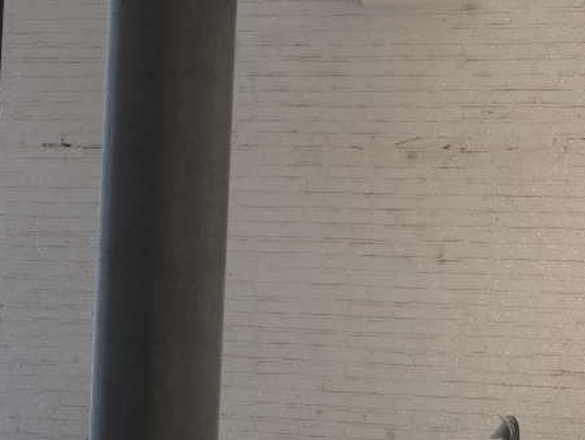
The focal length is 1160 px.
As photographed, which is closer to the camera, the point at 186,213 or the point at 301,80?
the point at 186,213

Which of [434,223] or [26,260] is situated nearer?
[434,223]

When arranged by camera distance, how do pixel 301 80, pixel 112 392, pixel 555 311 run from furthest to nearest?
pixel 301 80, pixel 555 311, pixel 112 392

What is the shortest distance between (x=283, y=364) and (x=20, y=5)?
7.84 ft

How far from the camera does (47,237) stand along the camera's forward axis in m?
6.15

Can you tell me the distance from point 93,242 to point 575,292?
2.46 metres

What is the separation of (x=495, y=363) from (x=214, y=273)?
66.3 inches

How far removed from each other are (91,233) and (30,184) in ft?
1.41

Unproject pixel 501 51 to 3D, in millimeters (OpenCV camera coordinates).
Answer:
(1024, -819, 5755)

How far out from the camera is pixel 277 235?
5.90 metres

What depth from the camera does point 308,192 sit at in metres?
5.88

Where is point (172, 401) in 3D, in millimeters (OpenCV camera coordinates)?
(-468, 706, 4499)

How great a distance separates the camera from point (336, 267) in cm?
582

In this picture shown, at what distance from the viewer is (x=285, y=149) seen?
19.5 ft

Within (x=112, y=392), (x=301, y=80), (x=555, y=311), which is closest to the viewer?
(x=112, y=392)

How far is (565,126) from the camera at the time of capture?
5659 millimetres

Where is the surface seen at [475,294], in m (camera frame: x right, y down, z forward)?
(0.89, 0.37, 5.67)

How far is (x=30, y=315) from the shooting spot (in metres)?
6.13

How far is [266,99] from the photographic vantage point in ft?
19.6

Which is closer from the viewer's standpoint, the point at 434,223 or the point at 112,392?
the point at 112,392

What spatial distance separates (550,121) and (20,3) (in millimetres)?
2860

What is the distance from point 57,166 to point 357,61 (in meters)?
1.68

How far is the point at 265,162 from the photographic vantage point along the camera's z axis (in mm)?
5944
